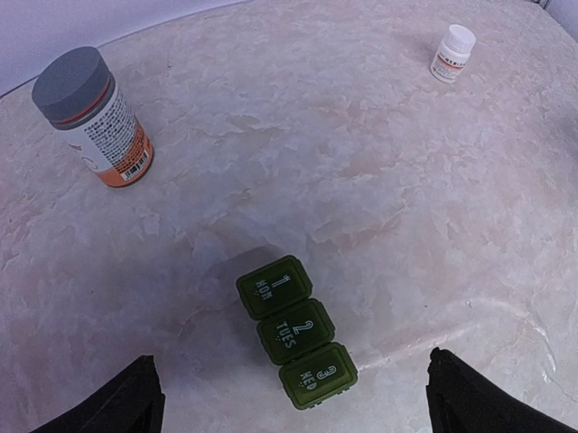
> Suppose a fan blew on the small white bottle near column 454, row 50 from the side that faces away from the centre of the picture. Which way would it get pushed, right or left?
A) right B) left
B) left
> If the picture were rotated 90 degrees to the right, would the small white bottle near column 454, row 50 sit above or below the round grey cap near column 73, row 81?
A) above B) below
B) below
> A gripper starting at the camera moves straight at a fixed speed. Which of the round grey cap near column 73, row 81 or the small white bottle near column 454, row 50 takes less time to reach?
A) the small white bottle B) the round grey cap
B) the round grey cap
